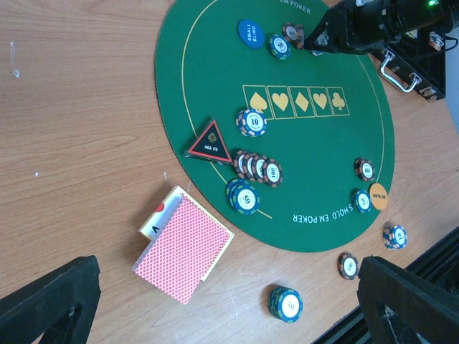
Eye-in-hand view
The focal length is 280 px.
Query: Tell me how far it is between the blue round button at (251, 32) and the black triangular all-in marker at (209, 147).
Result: roughly 21.6cm
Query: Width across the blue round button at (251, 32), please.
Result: I'd put it at 4.9cm.
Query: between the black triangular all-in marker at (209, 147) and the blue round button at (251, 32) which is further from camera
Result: The blue round button is more distant.
